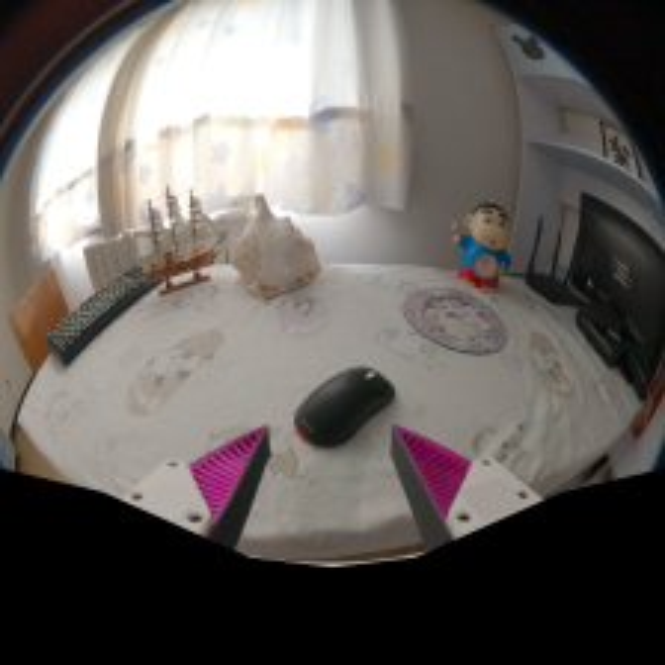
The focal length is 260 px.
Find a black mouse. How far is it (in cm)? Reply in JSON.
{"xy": [331, 417], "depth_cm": 25.7}
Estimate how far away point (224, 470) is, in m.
0.096
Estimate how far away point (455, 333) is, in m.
0.418
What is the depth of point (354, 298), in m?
0.508
